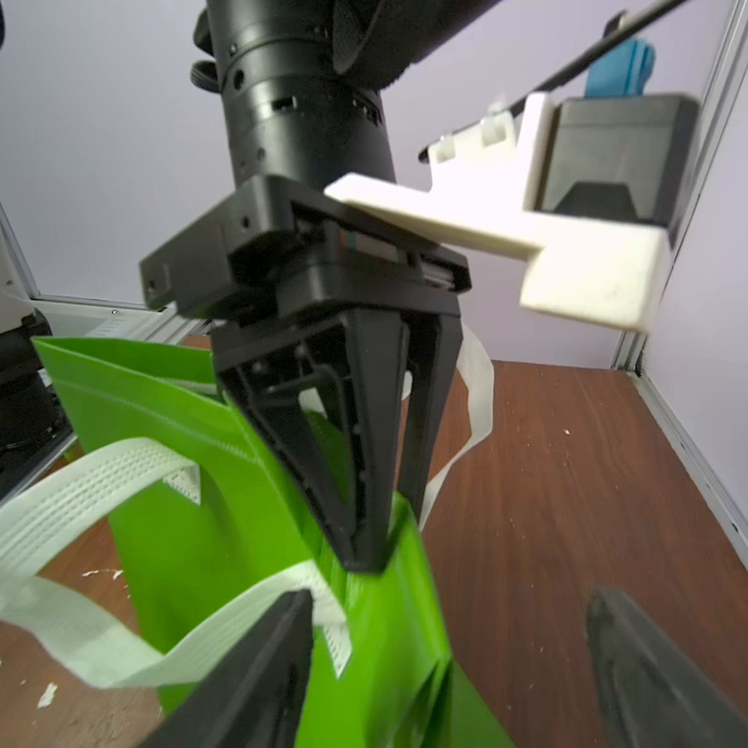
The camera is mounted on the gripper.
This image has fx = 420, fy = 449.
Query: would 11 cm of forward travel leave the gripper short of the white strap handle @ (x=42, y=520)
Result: nope
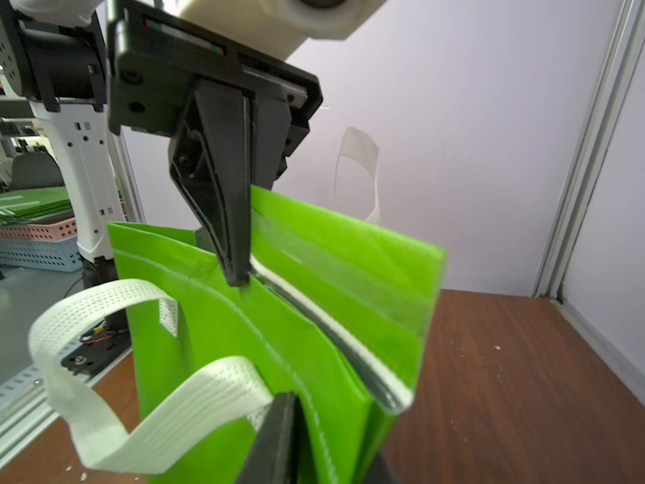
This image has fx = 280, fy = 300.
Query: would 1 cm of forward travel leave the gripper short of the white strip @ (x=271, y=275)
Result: yep
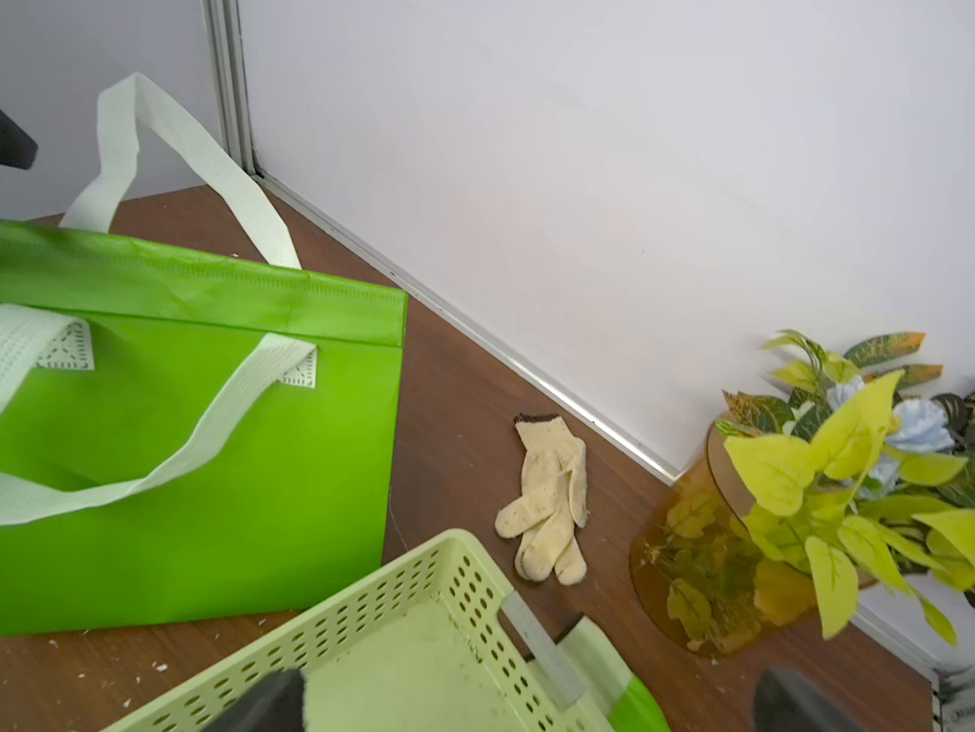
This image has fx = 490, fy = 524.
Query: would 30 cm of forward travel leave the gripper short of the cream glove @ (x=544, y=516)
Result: yep
